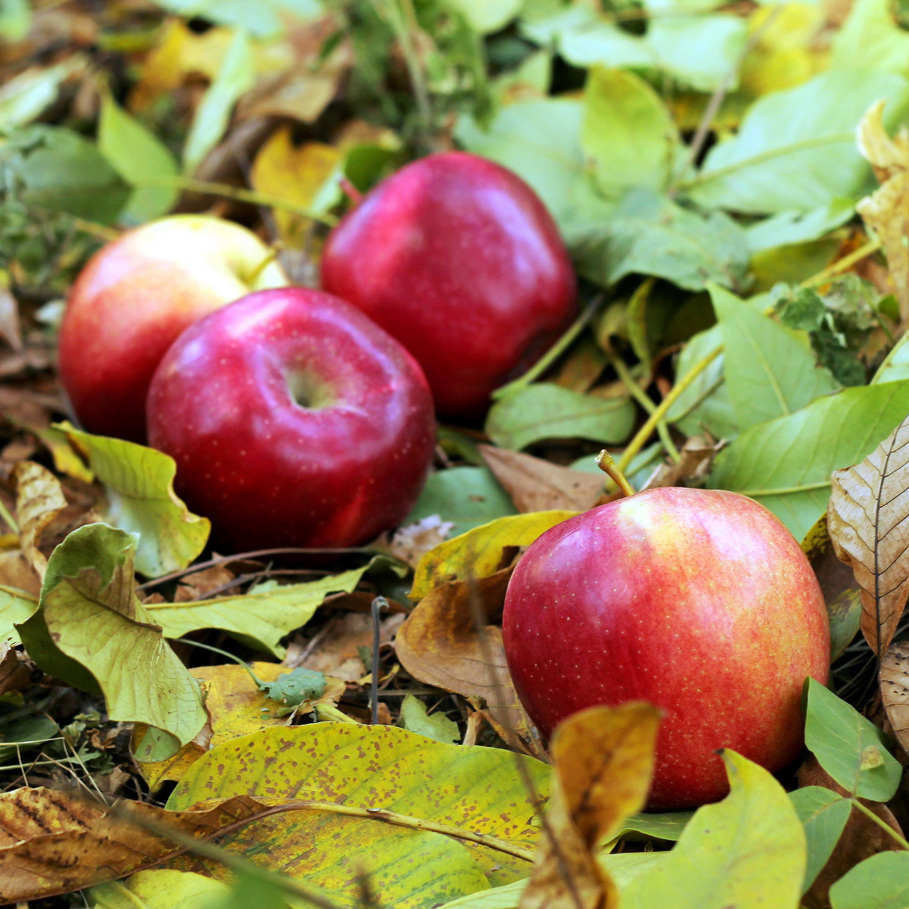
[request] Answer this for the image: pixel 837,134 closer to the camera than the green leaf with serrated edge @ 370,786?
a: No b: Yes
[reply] a
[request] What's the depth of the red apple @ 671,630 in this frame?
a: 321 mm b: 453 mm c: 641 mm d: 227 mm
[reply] a
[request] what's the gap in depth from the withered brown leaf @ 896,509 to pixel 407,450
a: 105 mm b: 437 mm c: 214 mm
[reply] a
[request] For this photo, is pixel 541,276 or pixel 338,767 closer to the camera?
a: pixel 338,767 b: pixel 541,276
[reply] a
